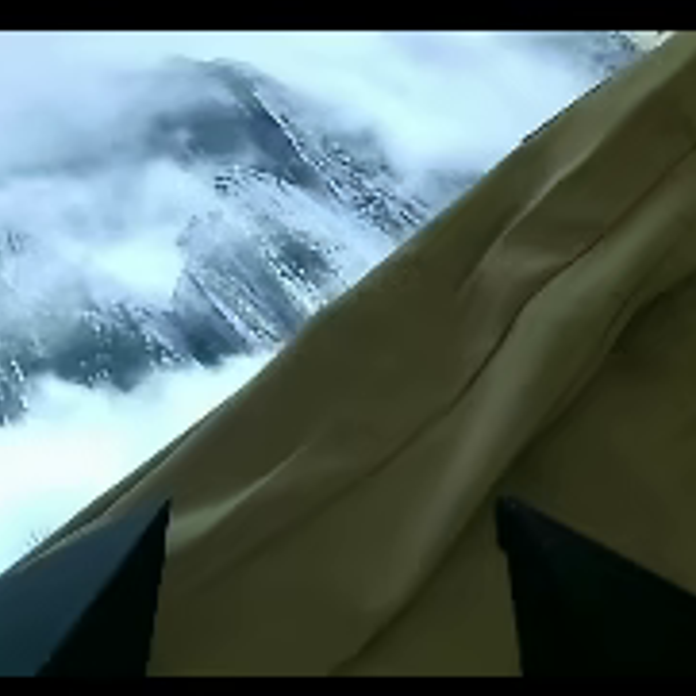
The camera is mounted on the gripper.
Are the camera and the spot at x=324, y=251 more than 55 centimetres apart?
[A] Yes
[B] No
B
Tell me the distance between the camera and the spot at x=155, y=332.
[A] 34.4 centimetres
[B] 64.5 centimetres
A
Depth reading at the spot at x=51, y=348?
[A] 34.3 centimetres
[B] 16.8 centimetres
A
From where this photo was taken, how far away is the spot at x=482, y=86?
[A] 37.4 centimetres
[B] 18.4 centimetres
A
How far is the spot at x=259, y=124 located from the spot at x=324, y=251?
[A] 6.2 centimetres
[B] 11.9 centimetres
A
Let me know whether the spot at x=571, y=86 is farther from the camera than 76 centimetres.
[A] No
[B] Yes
A
